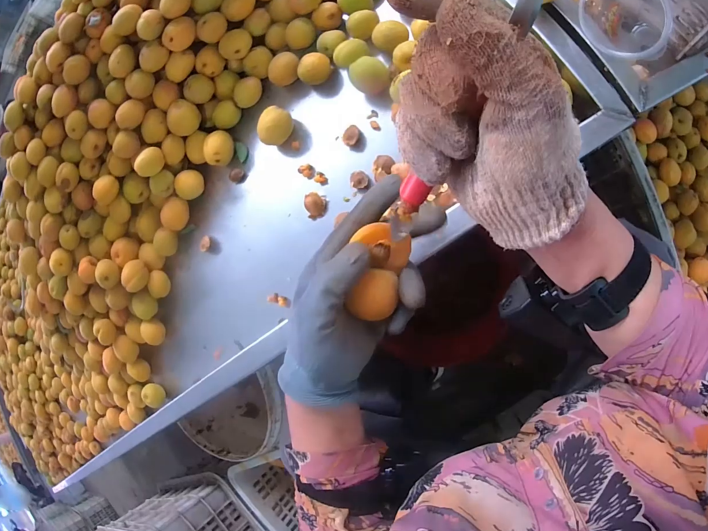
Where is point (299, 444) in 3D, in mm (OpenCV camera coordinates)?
(-51, 148, 270)

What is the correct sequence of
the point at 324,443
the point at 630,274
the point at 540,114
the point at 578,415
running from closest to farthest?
1. the point at 540,114
2. the point at 630,274
3. the point at 578,415
4. the point at 324,443

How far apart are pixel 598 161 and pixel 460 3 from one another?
0.58 metres

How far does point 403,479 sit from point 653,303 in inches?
10.23

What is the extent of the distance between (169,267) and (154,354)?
14.7 centimetres

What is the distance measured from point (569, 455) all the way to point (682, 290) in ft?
0.45

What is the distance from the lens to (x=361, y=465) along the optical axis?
27.1 centimetres

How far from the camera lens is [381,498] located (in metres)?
0.28

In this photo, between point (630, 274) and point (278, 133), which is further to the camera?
point (278, 133)

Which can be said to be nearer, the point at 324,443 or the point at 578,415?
the point at 578,415

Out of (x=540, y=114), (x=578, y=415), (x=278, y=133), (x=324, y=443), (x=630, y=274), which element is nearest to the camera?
(x=540, y=114)

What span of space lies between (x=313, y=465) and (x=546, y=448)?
183mm

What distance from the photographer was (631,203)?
43.5 cm

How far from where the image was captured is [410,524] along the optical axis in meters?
0.22

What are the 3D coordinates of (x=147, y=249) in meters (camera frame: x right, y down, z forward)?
(-0.297, -0.018, 0.447)

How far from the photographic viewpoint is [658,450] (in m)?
0.13

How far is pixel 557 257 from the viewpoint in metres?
0.17

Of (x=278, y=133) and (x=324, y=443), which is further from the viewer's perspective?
(x=278, y=133)

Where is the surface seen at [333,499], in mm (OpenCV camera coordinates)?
(-29, 206, 267)

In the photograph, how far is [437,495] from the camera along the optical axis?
8.99 inches

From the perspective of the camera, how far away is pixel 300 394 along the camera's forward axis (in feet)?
0.82

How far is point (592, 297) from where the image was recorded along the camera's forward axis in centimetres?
17.4

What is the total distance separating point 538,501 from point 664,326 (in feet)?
0.48
